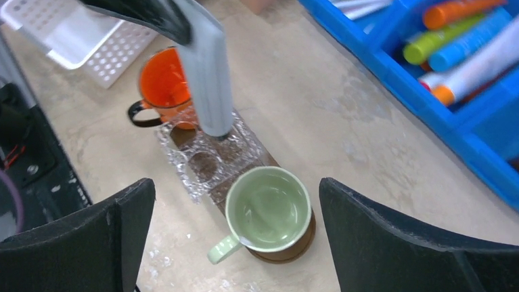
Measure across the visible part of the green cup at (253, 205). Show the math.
True size ≈ 8.4 cm
Edges: (247, 172), (263, 252)
Size in the image = √((263 − 247)² + (252 − 172)²) = 82 px
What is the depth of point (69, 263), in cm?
7.4
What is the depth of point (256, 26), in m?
0.509
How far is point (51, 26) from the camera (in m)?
0.556
